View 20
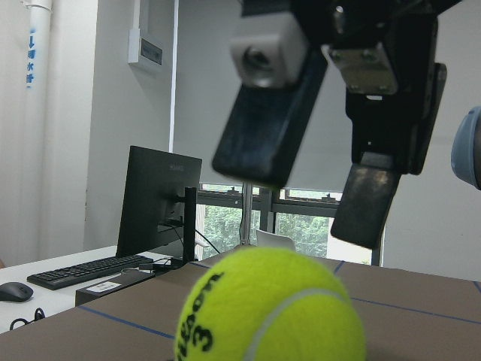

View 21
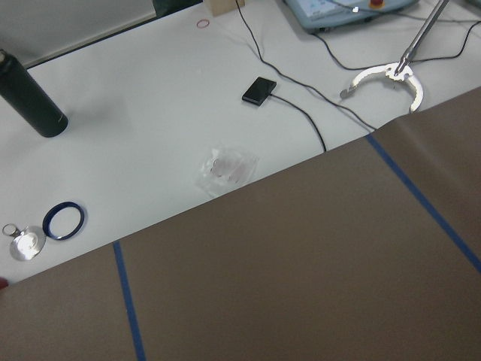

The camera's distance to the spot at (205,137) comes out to 76 centimeters.
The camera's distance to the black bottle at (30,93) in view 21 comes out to 75 centimeters.
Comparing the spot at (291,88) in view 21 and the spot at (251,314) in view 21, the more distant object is the spot at (291,88) in view 21.
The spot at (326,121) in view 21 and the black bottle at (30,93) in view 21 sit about 64 centimeters from each other.
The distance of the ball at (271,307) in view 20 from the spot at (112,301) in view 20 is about 67 centimeters.
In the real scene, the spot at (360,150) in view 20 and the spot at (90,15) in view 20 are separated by 244 centimeters, point to point.
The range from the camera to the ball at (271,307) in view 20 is 17 centimeters.
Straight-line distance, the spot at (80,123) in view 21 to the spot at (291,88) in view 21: 51 centimeters.
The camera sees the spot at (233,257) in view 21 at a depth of 47 centimeters.
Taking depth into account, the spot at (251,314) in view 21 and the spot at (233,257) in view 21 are 8 centimeters apart.
